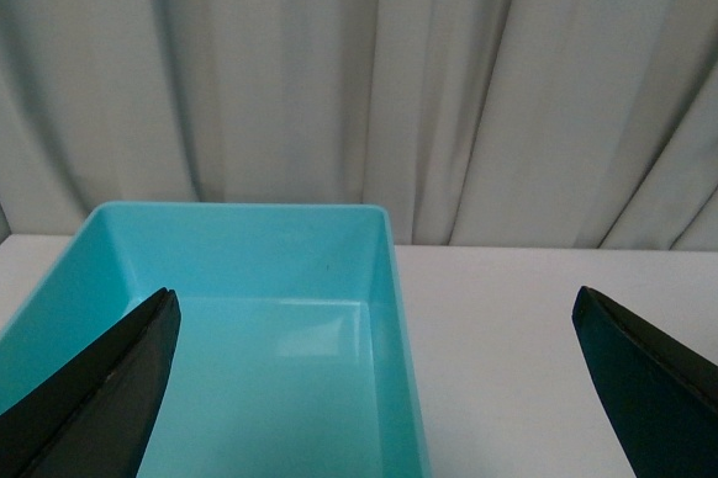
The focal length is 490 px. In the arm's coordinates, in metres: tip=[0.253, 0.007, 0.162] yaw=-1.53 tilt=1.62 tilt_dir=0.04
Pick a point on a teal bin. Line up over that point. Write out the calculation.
Teal bin: at (397, 355)
Where the gripper would land: below the image
Gap right in the image ~ 0.038 m
Gap up in the image ~ 0.133 m
Image right, in the arm's axes = (cos(yaw), sin(yaw)) = (cos(-1.53), sin(-1.53)) = (0.041, -0.999)
Image up, in the arm's axes = (-sin(yaw), cos(yaw)) = (0.999, 0.041)
Move = gap right * image right + gap up * image up = 0.038 * (0.041, -0.999) + 0.133 * (0.999, 0.041) = (0.134, -0.033) m
New position = tip + move = (0.253, 0.007) + (0.134, -0.033) = (0.387, -0.026) m
Distance to move = sqrt(0.134**2 + (-0.033)**2) = 0.138 m
Already lined up (within 0.02 m)? 0.138 >= 0.02, so no
